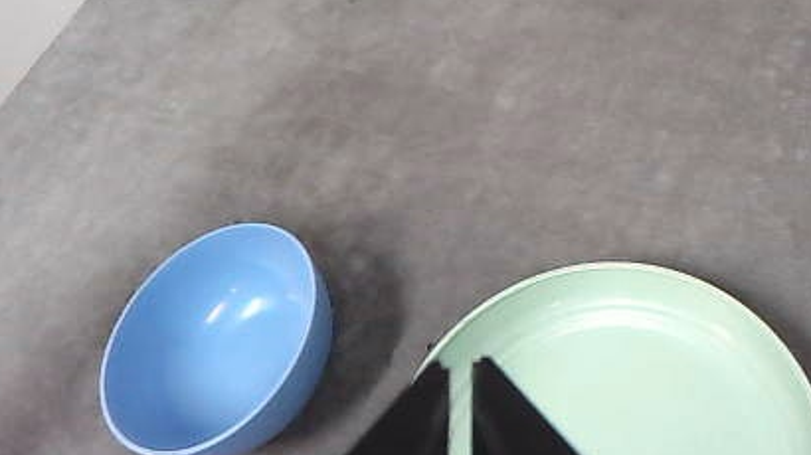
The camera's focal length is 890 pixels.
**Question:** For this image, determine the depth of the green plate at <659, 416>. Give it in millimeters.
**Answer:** About 406 millimeters.

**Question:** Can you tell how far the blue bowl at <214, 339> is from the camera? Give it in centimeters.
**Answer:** About 53.0 centimeters.

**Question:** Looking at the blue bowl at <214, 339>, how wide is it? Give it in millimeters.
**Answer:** About 132 millimeters.

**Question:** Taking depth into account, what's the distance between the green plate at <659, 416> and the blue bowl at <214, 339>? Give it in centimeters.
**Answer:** About 26.7 centimeters.

